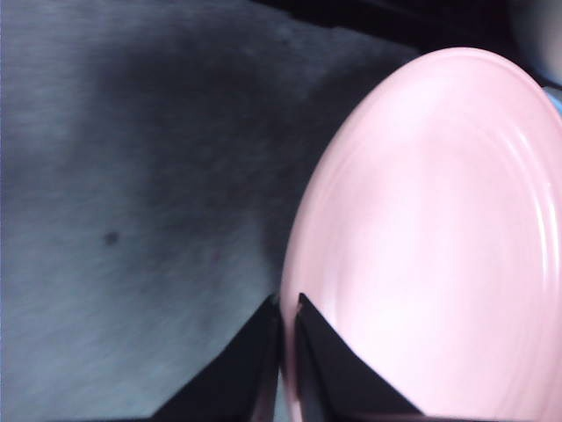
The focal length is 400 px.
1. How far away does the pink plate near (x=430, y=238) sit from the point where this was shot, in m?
Approximately 0.199 meters.
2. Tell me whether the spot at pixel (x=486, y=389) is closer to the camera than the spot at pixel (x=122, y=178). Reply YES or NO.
NO.
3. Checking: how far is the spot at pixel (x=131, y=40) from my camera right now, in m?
Approximately 0.173 meters.
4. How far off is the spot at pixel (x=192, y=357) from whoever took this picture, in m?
Approximately 0.174 meters.
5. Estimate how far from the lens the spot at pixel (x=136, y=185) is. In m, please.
Approximately 0.170 meters.
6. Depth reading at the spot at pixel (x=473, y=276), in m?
Approximately 0.215 meters.
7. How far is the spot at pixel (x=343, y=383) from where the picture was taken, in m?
Approximately 0.075 meters.
